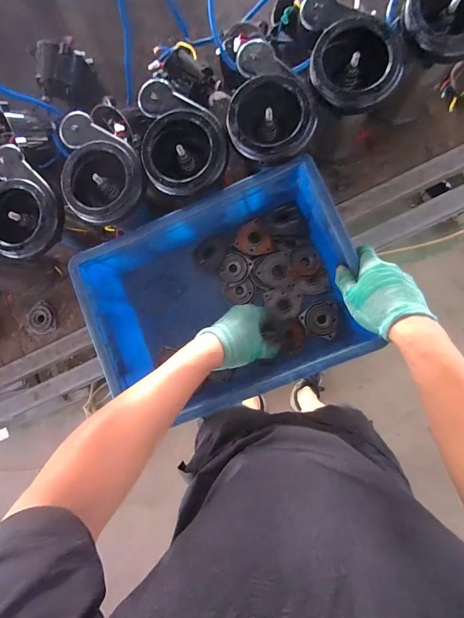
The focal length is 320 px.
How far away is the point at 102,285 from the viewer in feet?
1.835

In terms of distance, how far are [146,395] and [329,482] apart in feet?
0.720

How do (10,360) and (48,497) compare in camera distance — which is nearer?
(48,497)

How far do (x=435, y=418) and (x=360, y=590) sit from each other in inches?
8.17

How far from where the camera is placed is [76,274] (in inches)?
19.54

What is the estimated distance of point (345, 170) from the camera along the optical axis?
23.80 inches

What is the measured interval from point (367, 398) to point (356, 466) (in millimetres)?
881

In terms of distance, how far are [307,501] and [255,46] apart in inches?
21.75

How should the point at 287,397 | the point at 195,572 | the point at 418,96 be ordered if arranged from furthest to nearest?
the point at 287,397, the point at 418,96, the point at 195,572

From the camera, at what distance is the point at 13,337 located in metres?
0.669

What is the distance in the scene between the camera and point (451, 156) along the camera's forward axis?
1.903 ft

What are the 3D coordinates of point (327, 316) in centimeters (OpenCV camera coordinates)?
(16.5, 1.2, 56.1)

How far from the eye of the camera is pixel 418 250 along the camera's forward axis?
134.7cm

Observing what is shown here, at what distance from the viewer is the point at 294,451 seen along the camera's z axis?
0.398 m

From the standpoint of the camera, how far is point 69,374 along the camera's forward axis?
2.137 ft

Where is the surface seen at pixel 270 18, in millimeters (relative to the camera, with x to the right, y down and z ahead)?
(69, -526, 586)

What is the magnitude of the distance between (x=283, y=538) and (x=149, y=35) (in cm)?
88.1

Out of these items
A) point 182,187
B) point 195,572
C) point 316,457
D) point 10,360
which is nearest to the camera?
point 195,572

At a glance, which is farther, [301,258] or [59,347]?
[59,347]

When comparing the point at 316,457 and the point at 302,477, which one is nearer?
the point at 302,477

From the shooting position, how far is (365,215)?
60.2 cm

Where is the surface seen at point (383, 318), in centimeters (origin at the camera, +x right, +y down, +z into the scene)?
(18.2, 1.2, 38.8)

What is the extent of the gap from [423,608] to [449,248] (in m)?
1.433
